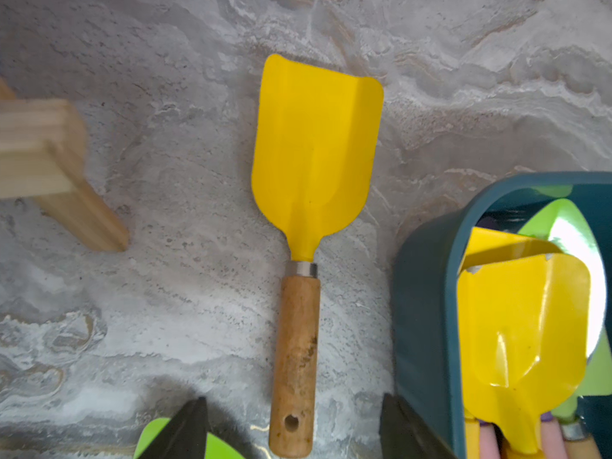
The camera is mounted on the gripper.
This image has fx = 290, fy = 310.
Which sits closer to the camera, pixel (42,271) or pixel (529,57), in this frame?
pixel (42,271)
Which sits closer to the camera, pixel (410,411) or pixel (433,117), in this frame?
pixel (410,411)
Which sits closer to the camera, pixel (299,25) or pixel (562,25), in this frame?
pixel (299,25)
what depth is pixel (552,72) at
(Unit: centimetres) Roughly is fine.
22 cm
